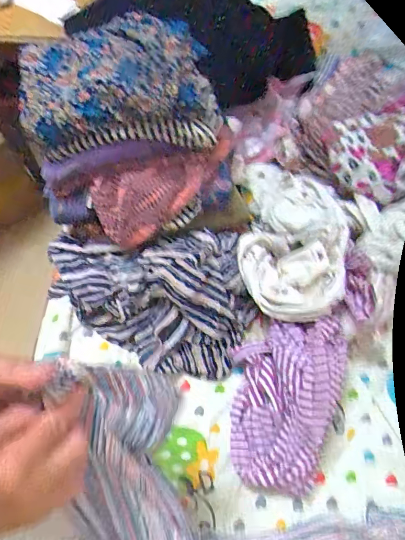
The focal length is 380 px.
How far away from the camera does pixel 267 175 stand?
65.5 cm

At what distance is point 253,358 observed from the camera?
0.518 meters

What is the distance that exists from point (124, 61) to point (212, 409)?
0.464 metres

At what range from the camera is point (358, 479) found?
49.4 cm

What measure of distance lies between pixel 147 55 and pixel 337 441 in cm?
54.9

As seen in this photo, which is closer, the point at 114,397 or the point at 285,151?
the point at 114,397

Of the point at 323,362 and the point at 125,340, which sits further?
the point at 125,340

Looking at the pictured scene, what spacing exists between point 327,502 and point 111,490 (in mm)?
296

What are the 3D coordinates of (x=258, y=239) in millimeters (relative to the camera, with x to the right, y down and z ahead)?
(80, -43, 543)

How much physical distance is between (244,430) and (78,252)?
0.349 m

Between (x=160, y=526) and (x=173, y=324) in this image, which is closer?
(x=160, y=526)

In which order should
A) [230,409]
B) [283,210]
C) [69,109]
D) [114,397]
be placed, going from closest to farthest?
[114,397], [69,109], [230,409], [283,210]

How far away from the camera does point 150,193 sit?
52.9cm

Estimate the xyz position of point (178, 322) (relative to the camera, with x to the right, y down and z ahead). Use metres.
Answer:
(-0.034, 0.074, 0.543)

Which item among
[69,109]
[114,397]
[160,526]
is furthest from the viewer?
[69,109]

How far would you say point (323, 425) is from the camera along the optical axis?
1.514 feet

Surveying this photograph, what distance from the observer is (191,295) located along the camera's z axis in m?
0.531

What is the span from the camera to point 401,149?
59.9 cm

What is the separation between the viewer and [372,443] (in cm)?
52.0

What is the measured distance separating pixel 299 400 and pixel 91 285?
12.69 inches

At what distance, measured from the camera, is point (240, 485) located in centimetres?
50.6

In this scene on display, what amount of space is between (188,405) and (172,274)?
18.6cm

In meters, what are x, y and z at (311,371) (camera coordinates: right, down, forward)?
(0.135, 0.125, 0.474)
